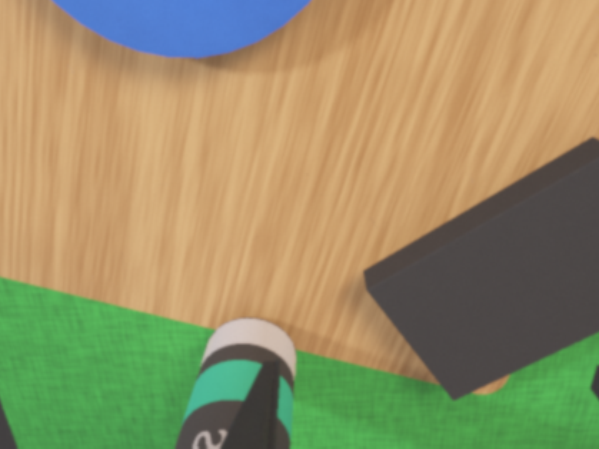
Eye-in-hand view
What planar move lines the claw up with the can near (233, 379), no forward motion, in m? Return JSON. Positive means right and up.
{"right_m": -0.059, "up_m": -0.101}
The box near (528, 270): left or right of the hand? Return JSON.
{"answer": "right"}
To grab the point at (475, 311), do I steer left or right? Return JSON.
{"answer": "right"}
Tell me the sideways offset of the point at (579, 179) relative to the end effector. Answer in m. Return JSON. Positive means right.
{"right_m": 0.099}
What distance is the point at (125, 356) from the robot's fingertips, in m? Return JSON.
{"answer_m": 0.248}
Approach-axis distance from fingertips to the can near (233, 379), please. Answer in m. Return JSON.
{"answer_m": 0.102}
